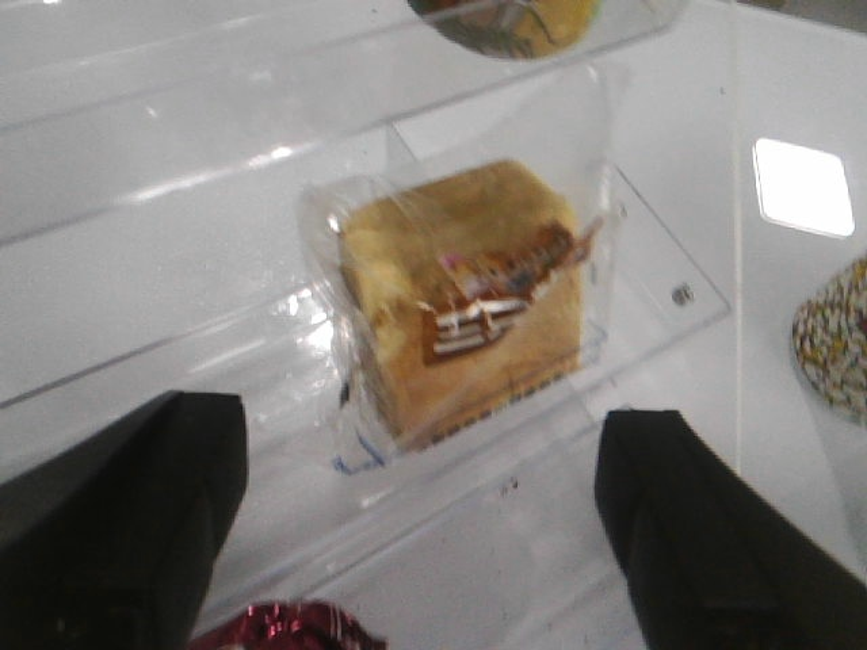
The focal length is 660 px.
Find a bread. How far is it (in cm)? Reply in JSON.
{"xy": [428, 236], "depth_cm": 19.3}
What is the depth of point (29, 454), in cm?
30.7
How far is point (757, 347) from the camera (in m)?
0.409
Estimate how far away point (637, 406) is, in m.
0.376
